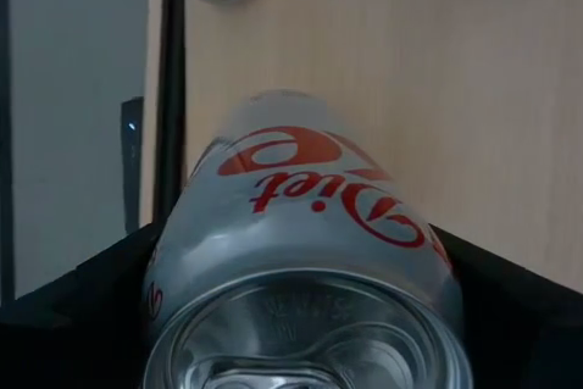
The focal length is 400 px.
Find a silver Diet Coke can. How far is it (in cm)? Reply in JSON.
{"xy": [304, 290], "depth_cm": 5.5}
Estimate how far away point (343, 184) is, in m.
0.066
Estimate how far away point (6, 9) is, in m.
1.313
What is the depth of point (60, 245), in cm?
137.8
